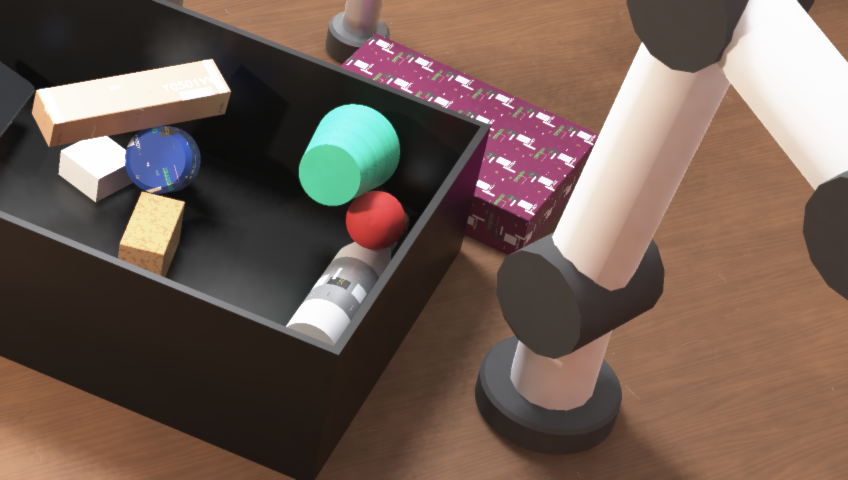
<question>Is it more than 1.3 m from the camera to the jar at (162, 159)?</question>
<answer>Yep.</answer>
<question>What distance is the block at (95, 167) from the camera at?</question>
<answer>2.49 m.</answer>
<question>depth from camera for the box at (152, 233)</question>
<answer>2.39 m.</answer>
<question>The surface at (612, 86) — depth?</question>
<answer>2.82 m.</answer>
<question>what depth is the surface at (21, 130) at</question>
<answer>2.56 m.</answer>
